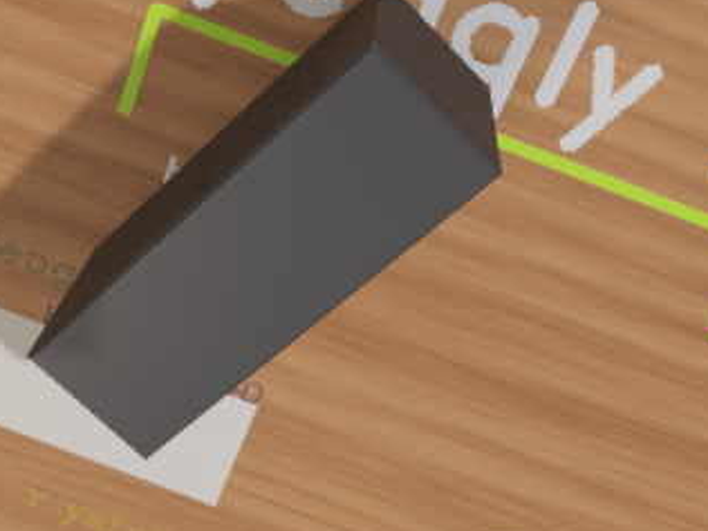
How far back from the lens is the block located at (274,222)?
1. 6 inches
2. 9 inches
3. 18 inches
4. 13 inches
2
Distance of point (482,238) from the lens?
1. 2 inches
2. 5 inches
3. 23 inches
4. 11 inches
4
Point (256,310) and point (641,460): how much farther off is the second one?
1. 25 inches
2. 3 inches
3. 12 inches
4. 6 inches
2
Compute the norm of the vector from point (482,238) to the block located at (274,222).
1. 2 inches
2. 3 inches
2
